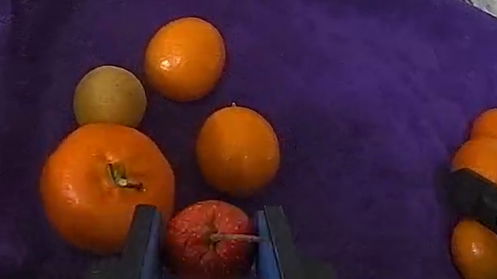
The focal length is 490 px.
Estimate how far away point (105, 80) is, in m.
0.168
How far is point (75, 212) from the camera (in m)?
0.134
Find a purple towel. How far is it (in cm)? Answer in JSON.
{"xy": [368, 68], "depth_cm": 26.6}
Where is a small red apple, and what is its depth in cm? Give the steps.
Pixel: (208, 245)
Edge pixels: (172, 269), (249, 219)
Apparent span = sqrt((249 - 172)^2 + (269 - 219)^2) = 92 px
True span: about 2.2 cm
Depth = focal length * true span / apparent span = 490 * 2.2 / 92 = 11.7 cm
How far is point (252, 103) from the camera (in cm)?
21.8
